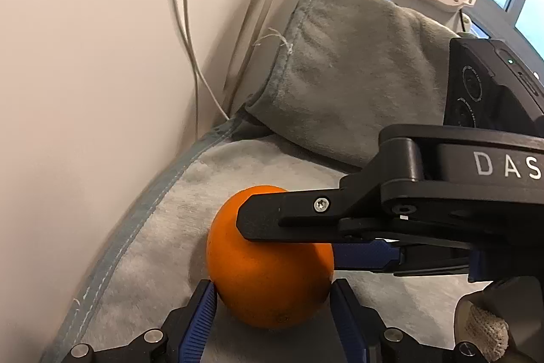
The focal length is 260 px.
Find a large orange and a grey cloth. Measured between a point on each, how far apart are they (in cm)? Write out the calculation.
Large orange: at (270, 284), depth ≈ 10.6 cm
Grey cloth: at (365, 63), depth ≈ 20.7 cm
Gap in the image plane ≈ 19.5 cm
Depth gap = 20.7 - 10.6 = 10.1 cm
Total distance = √(gap in the image plane² + depth gap²) = √(19.5² + 10.1²) = 22.0 cm
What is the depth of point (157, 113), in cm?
14.9
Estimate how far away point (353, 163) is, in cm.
26.3
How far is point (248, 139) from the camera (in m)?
0.25
